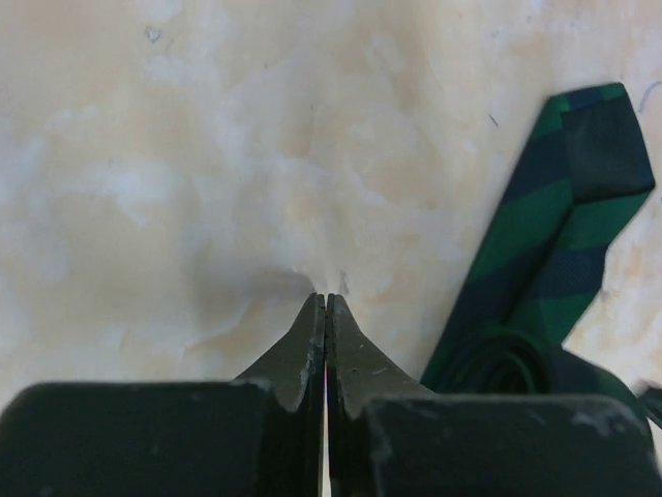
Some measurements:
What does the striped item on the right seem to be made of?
Woven fabric
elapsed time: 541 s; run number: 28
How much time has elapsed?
541 s
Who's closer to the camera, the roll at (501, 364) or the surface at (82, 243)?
The surface at (82, 243).
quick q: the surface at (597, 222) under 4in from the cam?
No.
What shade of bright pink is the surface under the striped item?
It's not pink; it's mottled cream and beige.
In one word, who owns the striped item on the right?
Unknown
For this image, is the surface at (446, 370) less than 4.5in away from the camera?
No.
